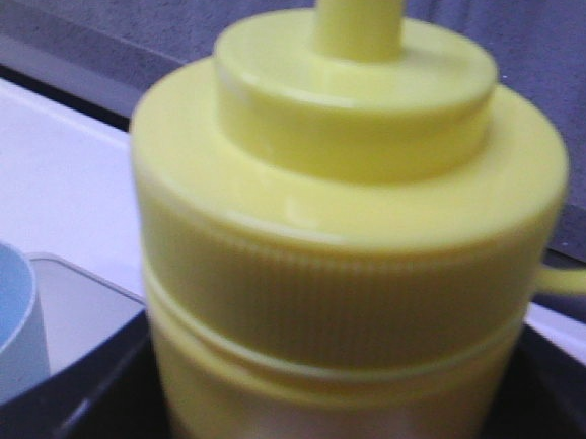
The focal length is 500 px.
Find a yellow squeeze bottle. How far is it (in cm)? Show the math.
Pixel: (350, 196)
Edge pixels: (139, 196), (562, 196)
Apparent span = 562 - 139 = 423 px
Real span: about 5.1 cm
Distance = focal length * real span / apparent span = 500 * 5.1 / 423 = 6.0 cm
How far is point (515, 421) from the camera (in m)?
0.065
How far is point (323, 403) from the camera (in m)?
0.061
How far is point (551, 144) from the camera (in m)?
0.067
